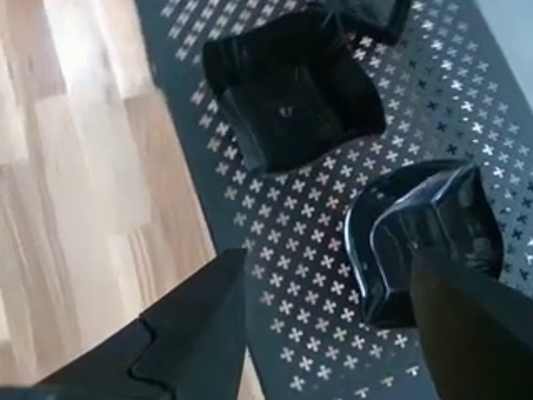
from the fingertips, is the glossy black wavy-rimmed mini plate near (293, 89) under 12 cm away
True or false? false
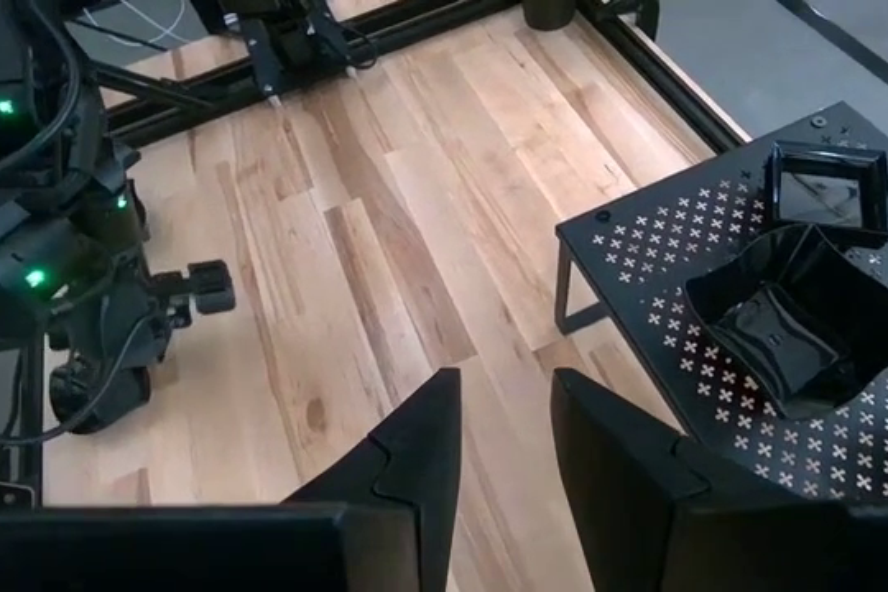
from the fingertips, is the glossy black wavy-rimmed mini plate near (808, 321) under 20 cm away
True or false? false
